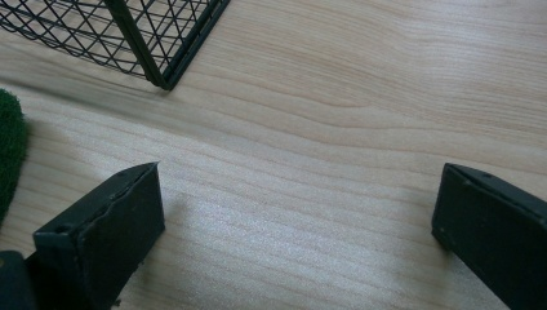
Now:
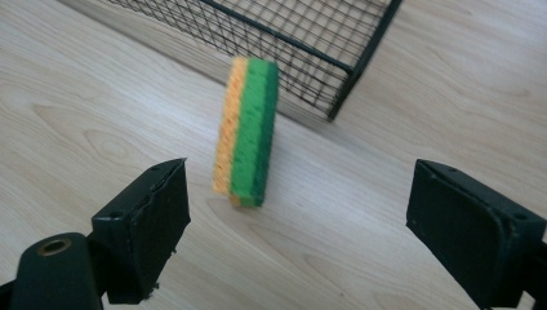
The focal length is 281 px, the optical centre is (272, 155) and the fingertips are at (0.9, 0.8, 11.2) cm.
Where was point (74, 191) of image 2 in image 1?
out of view
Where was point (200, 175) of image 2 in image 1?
out of view
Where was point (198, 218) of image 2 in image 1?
out of view
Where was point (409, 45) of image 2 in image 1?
out of view
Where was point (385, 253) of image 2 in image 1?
out of view
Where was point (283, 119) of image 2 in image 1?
[66, 106]
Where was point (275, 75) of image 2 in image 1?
out of view
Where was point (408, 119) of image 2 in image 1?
[318, 66]
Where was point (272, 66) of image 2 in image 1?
out of view
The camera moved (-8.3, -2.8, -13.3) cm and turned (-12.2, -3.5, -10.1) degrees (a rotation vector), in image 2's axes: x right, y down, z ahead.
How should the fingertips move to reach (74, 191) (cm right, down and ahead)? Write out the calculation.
Same point in image 1: out of view, so can't triangulate
Depth by eye ~ 23.0 cm
Right of the camera ~ -16.4 cm
Down from the camera ~ 3.0 cm
From the fingertips = (right, down, depth) - fingertips = (-16.4, 3.0, 23.0) - (0.9, 0.8, 11.2) = (-17.3, 2.2, 11.8) cm
Would closing now pinch that exact spot? no
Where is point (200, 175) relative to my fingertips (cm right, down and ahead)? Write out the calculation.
Same point in image 1: out of view, so can't triangulate
Depth by eye ~ 23.3 cm
Right of the camera = (x - centre x) * depth / focal length = (200 - 272) * 23.3 / 281 = -6.0 cm
Down from the camera = (y - centre y) * depth / focal length = (175 - 155) * 23.3 / 281 = 1.7 cm
From the fingertips = (right, down, depth) - fingertips = (-6.0, 1.7, 23.3) - (0.9, 0.8, 11.2) = (-6.9, 0.9, 12.1) cm
Would closing now pinch that exact spot? no
